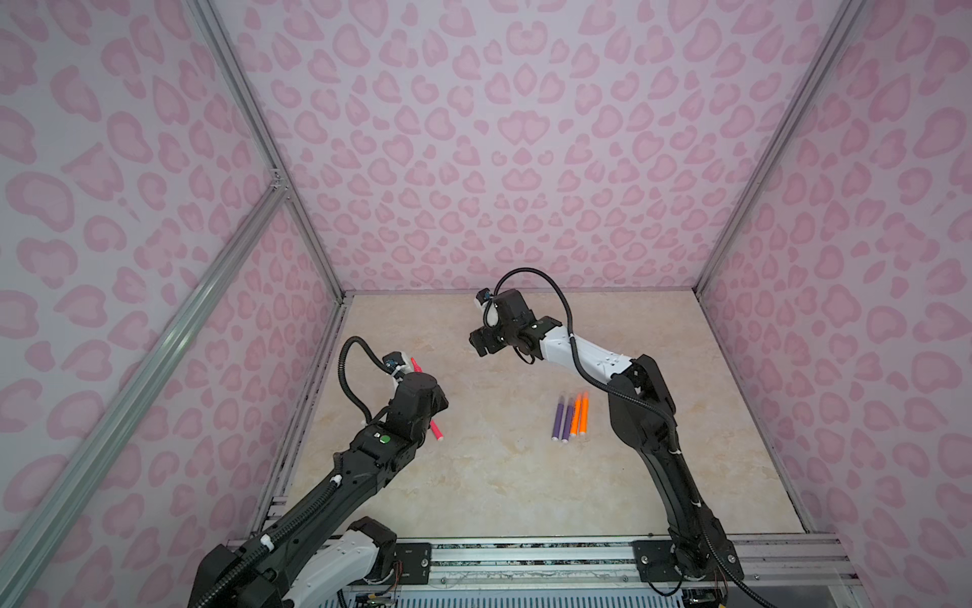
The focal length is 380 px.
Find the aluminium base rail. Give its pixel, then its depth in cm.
(447, 564), 76.0 cm
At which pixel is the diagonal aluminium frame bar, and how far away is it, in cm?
(270, 204), 87.1 cm
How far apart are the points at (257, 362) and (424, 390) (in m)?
0.508
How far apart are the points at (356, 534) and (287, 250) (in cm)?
73.3
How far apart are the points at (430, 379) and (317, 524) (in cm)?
25.6
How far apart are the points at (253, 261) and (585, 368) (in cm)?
77.6
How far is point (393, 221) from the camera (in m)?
1.067
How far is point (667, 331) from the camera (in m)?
1.131
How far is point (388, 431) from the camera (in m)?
0.604
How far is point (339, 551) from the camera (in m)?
0.586
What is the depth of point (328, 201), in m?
1.017
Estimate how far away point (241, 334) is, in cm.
83.3
